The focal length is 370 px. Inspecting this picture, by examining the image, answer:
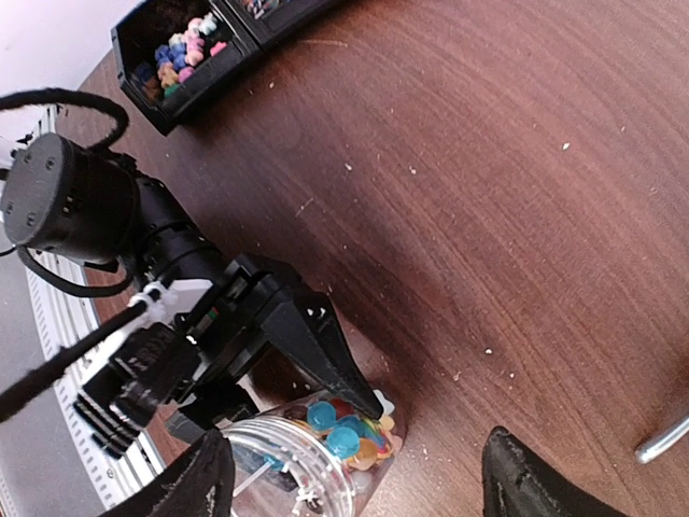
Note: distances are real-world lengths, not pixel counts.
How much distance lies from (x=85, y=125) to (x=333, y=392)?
1.676ft

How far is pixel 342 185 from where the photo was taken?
0.26m

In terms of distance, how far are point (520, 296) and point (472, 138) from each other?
4.49 inches

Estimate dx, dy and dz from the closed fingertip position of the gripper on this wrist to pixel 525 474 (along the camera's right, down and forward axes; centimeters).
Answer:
(3.9, -0.4, -2.5)

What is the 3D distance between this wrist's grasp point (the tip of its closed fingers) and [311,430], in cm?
6.6

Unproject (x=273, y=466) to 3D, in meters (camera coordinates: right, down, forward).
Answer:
(-0.031, 0.085, 0.129)

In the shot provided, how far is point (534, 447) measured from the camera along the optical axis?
0.19 meters

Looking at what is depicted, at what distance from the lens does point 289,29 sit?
280 mm

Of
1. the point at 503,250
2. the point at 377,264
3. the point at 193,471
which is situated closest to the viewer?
the point at 193,471

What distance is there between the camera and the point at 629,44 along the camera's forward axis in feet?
0.70

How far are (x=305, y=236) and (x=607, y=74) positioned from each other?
27.5 centimetres

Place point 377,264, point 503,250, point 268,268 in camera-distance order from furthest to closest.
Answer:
point 377,264 → point 503,250 → point 268,268

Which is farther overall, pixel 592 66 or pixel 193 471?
pixel 592 66

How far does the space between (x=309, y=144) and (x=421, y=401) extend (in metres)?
0.20

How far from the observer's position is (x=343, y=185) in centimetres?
26.0

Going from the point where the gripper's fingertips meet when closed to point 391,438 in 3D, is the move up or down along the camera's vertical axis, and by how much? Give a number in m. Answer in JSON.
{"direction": "down", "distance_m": 0.045}

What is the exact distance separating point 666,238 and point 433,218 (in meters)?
0.17

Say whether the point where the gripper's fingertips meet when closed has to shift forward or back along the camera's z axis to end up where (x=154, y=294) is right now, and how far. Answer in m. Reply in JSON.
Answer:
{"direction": "forward", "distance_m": 0.033}

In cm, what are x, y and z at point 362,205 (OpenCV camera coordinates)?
(0.9, -3.5, 25.3)

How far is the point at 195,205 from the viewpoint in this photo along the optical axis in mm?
300

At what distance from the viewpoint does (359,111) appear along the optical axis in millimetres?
270

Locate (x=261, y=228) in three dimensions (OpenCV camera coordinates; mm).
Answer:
(-68, -21, 274)

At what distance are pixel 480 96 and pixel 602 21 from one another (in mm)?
157

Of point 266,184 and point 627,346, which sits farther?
point 266,184

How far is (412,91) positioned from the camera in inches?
10.26

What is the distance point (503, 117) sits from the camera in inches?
9.27
